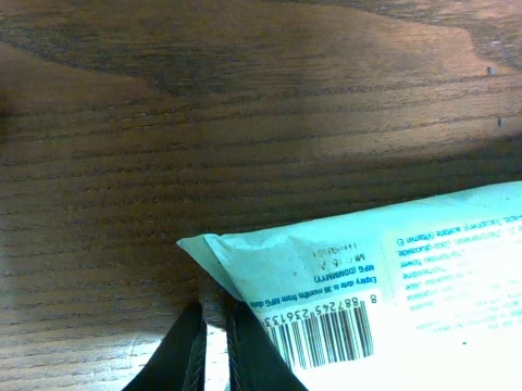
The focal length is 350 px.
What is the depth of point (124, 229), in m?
0.087
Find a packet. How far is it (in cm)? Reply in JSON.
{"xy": [400, 293], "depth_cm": 7.9}
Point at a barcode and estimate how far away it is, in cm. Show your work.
Pixel: (321, 340)
Opposite edges: (316, 316), (328, 362)
Size in the image = sqrt((328 - 316)^2 + (362 - 316)^2) = 48 px
True size ≈ 1.1 cm
Depth = focal length * true size / size in the image = 350 * 1.1 / 48 = 8.0 cm
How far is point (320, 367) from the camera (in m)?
0.078
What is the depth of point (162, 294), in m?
0.092
